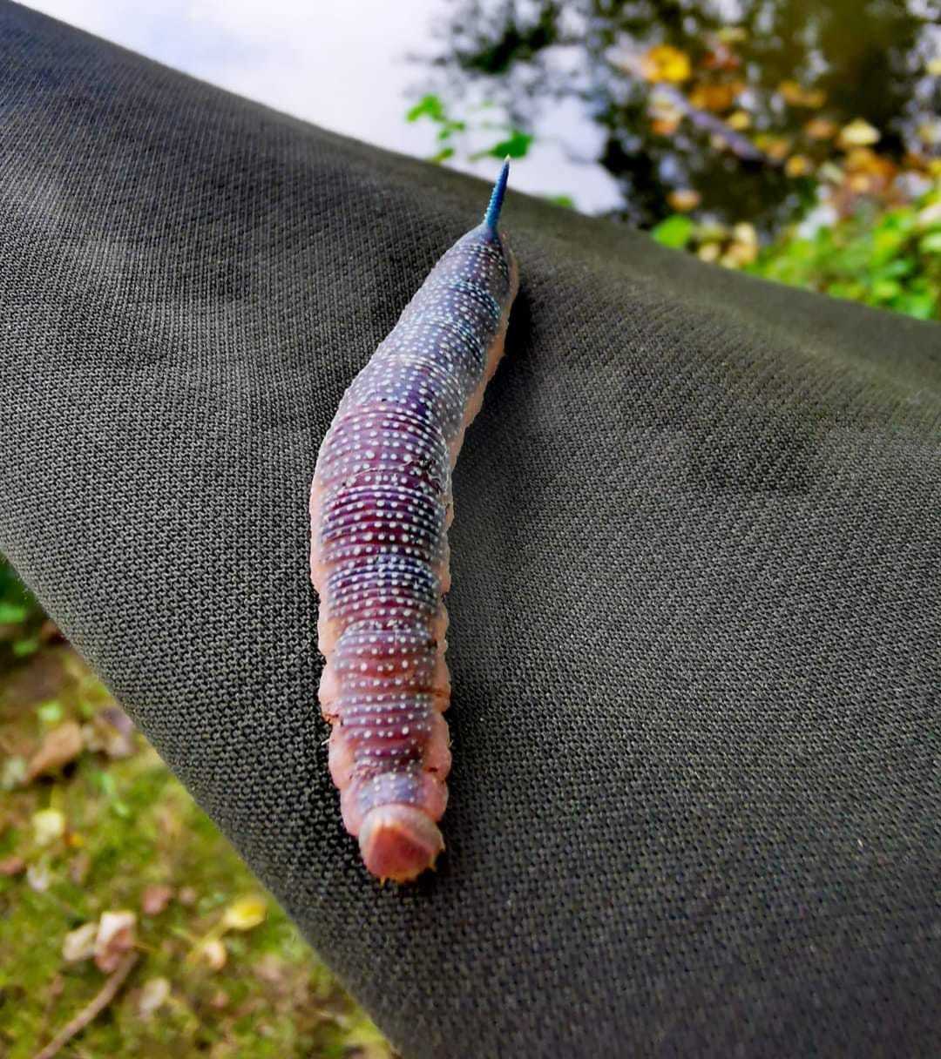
- Estimate the distance from the camera to the fallen leaf at (113, 938).
- About 25.0 in
